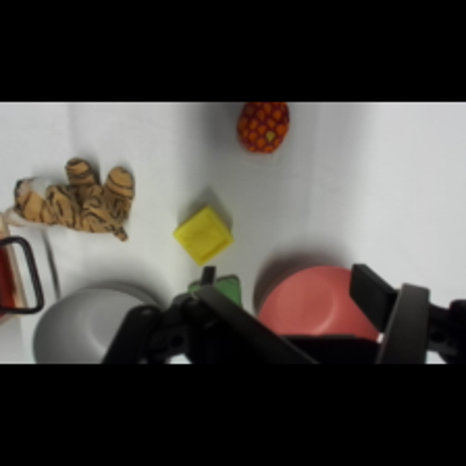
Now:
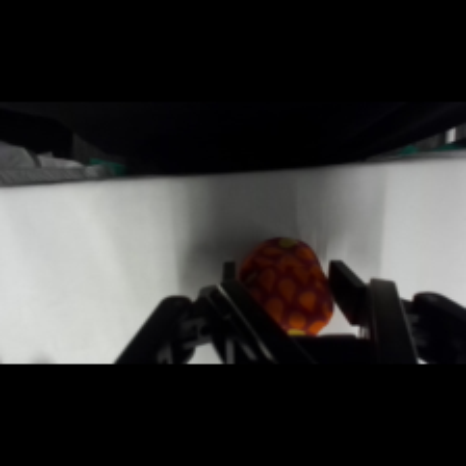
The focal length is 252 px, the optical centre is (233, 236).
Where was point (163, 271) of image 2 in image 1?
[198, 113]
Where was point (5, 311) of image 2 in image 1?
[105, 130]
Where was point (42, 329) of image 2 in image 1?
[126, 144]
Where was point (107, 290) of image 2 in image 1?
[165, 122]
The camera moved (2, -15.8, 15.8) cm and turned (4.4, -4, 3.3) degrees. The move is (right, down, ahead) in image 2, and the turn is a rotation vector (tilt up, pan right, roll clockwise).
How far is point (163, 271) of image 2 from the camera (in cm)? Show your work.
Match in image 1: (198, 113)
Lens distortion: small
Corrected for the turn = (198, 113) rotated by (-4.4, 4, -3.3) degrees = (210, 139)
Disparity in y = 139 - 271 = -132 px
Pixels from centre = 139 - 236 = -97 px
Depth = (focal length * move down - pixels from centre * move ahead) / disparity = (252 * (-15.8) - (-97) * 15.8) / (-132) = (-3981.6 - (-1532.6)) / (-132) = -2449 / (-132) = 18.6 cm
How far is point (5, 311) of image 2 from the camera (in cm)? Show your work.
Match in image 1: (105, 130)
Lens distortion: small
Corrected for the turn = (105, 130) rotated by (-4.4, 4, -3.3) degrees = (125, 162)
Disparity in y = 162 - 311 = -149 px
Pixels from centre = 162 - 236 = -74 px
Depth = (focal length * move down - pixels from centre * move ahead) / disparity = (252 * (-15.8) - (-74) * 15.8) / (-149) = (-3981.6 - (-1169.2)) / (-149) = -2812.4 / (-149) = 18.9 cm
